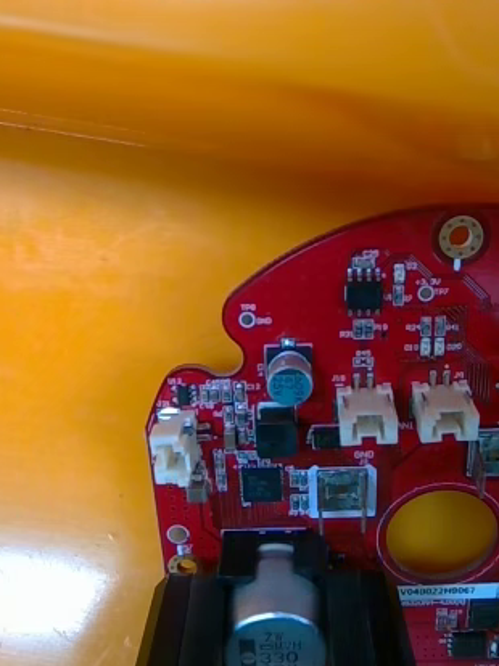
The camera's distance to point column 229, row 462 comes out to 10.2 cm.
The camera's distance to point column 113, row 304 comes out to 10.3 cm.
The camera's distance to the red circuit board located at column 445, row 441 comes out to 9.7 cm.
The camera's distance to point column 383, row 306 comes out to 9.1 cm.
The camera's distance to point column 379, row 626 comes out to 9.0 cm.
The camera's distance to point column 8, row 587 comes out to 11.8 cm.
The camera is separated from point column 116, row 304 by 10.3 cm.
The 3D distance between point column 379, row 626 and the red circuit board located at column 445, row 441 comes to 2.8 cm.
